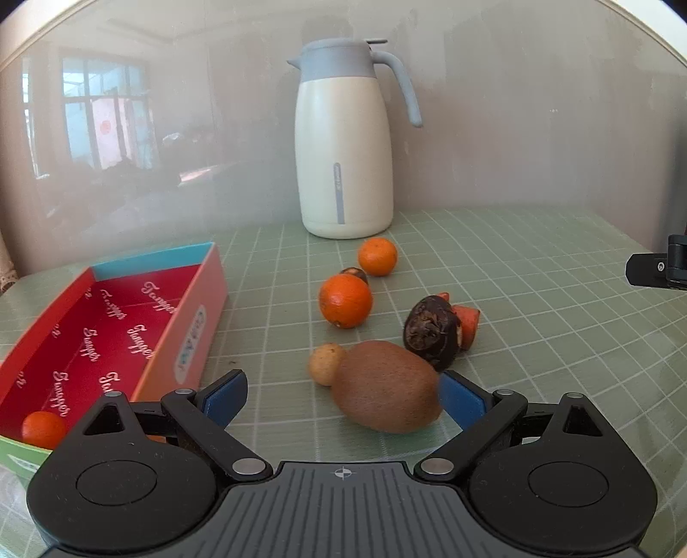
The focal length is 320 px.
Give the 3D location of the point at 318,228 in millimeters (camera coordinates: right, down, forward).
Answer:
(-33, -90, 416)

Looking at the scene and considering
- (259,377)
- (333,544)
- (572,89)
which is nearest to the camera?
(333,544)

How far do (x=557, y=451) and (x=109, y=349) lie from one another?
33.1cm

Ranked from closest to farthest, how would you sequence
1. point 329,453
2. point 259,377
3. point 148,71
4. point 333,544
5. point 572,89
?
point 333,544 → point 329,453 → point 259,377 → point 148,71 → point 572,89

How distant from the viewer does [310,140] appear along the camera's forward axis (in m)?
0.361

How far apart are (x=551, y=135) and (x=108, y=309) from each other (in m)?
0.769

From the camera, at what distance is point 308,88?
0.334 m

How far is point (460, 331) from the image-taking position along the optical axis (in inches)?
7.75

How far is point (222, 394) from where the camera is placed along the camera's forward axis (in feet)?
0.356

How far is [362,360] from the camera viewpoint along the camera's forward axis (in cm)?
16.5

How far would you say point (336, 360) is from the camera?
0.195 meters

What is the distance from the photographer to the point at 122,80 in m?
0.360

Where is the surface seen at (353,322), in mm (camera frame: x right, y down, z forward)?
(8, 20, 247)

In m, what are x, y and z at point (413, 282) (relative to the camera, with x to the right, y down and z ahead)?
(0.070, -0.014, 0.315)

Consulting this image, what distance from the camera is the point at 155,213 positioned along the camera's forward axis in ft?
1.608

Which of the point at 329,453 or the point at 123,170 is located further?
the point at 123,170

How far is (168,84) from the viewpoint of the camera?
1.260ft

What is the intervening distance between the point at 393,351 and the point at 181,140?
1.609ft

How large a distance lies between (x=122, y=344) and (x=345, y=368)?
22.7 centimetres

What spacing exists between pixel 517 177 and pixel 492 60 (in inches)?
8.81

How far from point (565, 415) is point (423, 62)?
1.737ft

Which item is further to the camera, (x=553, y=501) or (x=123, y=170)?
(x=123, y=170)

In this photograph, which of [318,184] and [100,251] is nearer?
[318,184]
